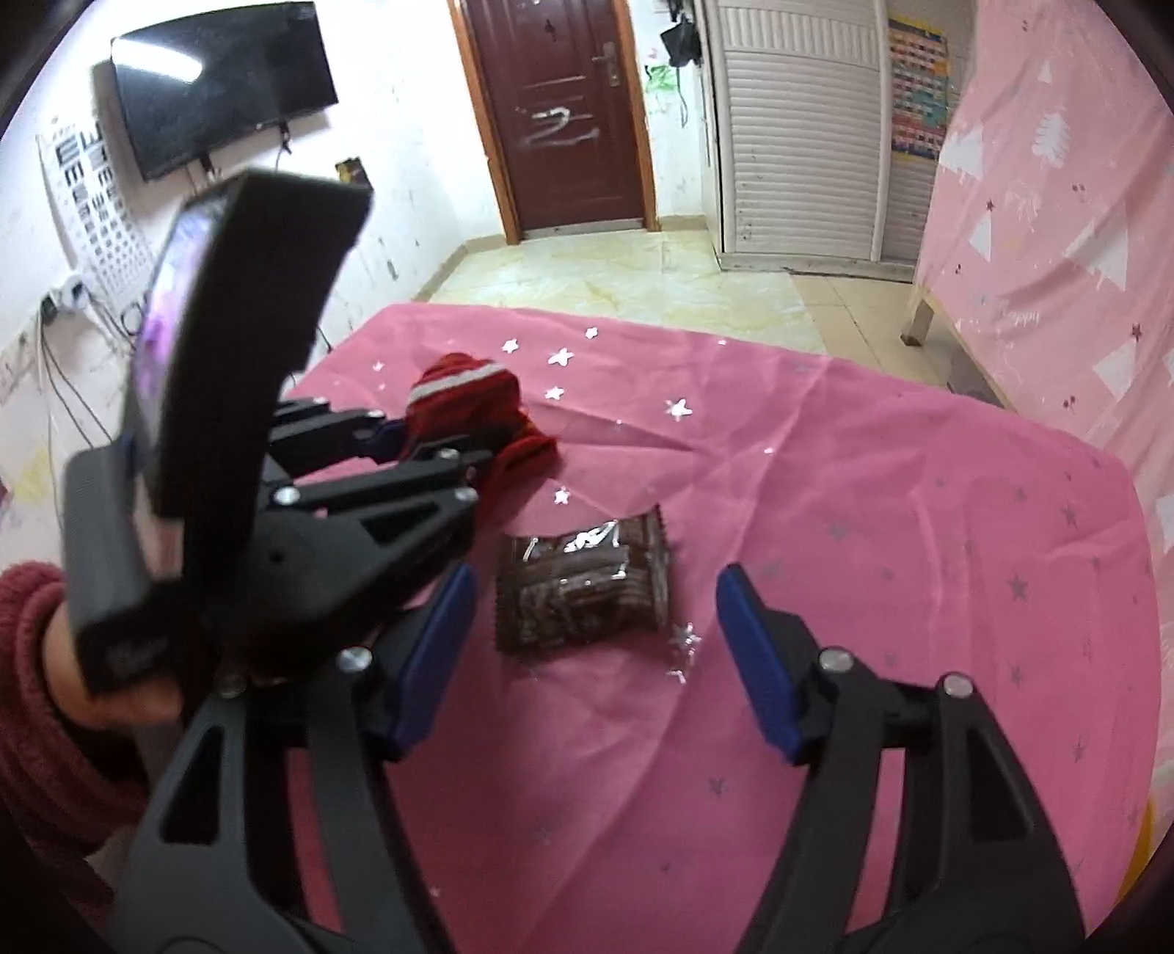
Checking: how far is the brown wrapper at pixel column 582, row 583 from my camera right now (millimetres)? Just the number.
141
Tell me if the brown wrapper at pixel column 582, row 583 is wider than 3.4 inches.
No
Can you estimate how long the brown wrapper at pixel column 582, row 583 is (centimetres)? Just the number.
6.1
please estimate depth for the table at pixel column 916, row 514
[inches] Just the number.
6.0
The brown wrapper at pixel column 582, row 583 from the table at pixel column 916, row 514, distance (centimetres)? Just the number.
13.9
